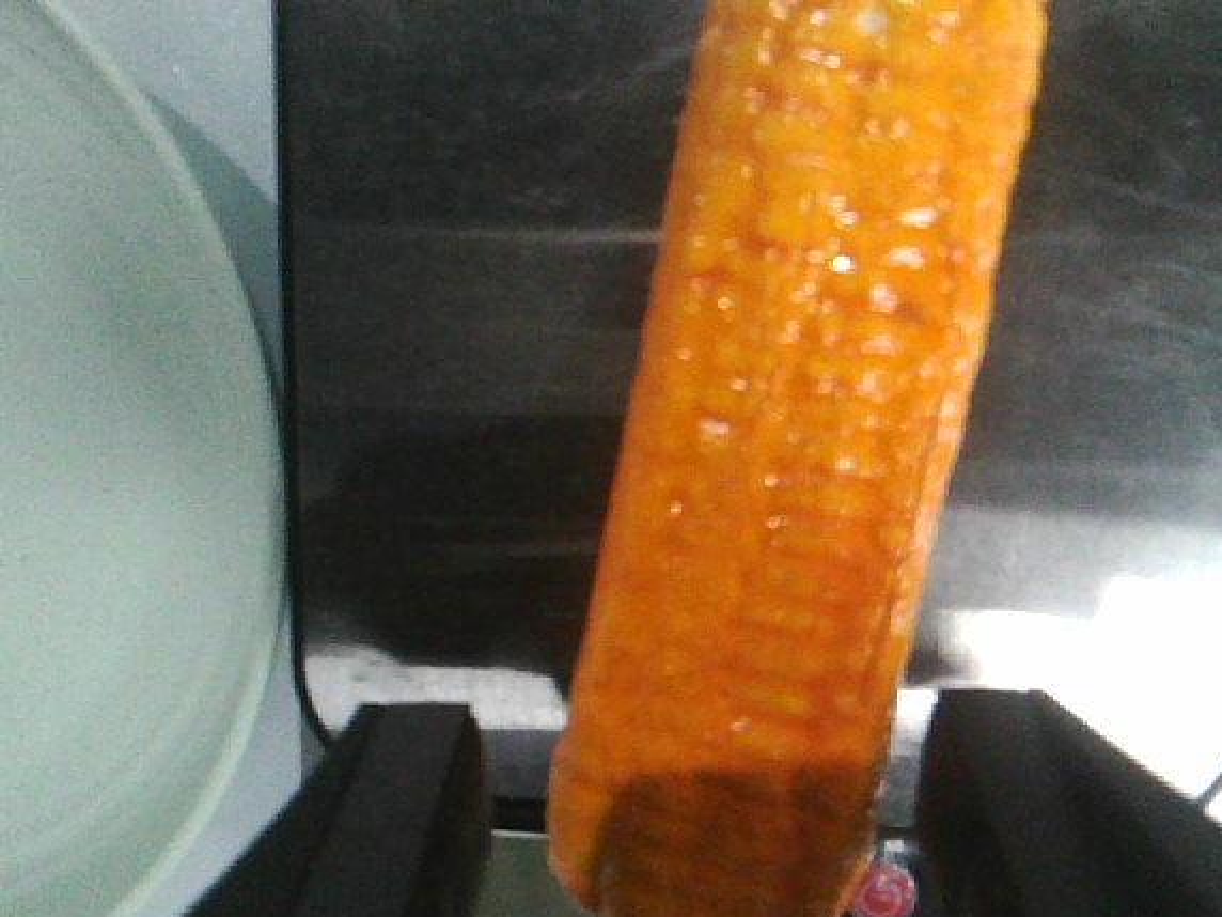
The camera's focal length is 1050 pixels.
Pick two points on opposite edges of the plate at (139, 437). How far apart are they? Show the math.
Real size ≈ 12.5 cm
Edge pixels: (142, 101), (142, 898)
Size in the image = 898 - 101 = 797 px
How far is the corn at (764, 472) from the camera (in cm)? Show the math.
Real size ≈ 3.4 cm
Edge pixels: (625, 444), (941, 509)
Size in the image = √((941 - 625)² + (509 - 444)²) = 323 px
Distance = focal length · real size / size in the image = 1050 · 3.4 / 323 = 11.1 cm
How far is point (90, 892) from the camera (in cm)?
18.3
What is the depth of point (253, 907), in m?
0.08
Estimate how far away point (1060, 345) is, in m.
0.14
